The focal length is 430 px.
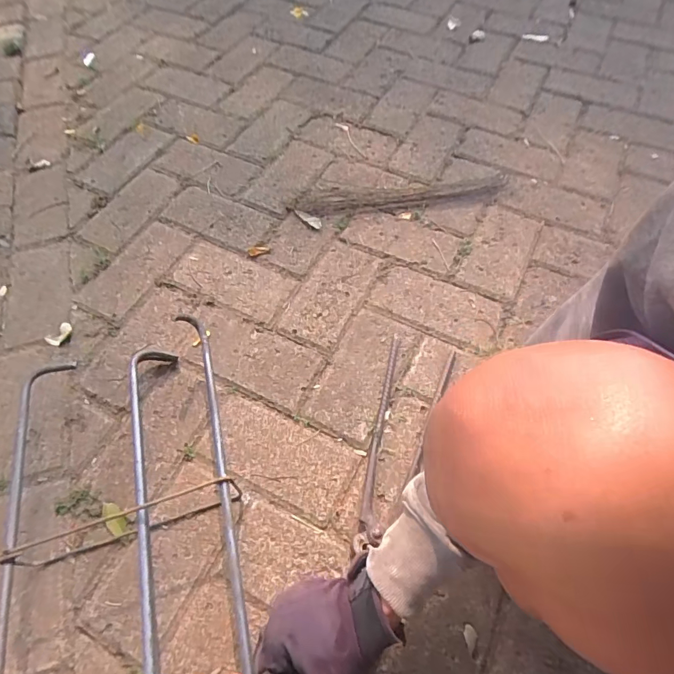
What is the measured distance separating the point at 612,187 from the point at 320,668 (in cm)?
88.7

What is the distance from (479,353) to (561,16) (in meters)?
1.120

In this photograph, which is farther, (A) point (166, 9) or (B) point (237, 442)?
(A) point (166, 9)

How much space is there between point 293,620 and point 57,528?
0.328 m

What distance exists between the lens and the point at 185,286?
0.680m

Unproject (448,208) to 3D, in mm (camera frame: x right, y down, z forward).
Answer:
(202, -232, 768)

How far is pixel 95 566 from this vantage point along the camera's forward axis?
493mm

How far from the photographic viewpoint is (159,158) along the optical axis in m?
0.821

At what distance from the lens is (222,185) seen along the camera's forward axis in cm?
79.0

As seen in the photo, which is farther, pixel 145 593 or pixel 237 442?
pixel 237 442

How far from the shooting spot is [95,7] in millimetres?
1065

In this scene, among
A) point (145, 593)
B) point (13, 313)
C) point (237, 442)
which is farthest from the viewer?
point (13, 313)

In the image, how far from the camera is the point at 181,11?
1.067m

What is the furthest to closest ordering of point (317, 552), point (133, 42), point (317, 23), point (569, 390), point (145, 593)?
point (317, 23), point (133, 42), point (317, 552), point (145, 593), point (569, 390)

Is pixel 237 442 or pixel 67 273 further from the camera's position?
pixel 67 273

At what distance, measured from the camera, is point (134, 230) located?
0.739 m

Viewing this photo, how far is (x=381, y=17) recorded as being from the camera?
3.737ft

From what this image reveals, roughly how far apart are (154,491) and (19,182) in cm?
65.0

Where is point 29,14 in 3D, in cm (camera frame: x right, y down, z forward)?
(-74.8, -78.5, 103.5)

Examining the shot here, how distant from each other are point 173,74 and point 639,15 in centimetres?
123.7

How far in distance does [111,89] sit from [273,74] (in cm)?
35.2

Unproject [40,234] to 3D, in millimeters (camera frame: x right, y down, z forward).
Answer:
(-506, -175, 726)

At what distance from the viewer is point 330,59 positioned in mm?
1015
